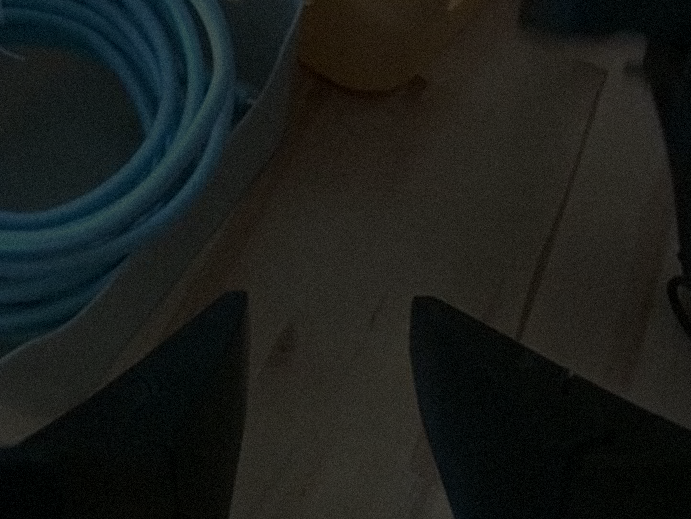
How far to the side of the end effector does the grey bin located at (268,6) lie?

Probably 1.3 cm left.

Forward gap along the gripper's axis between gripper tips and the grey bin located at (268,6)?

Around 17.6 cm forward.

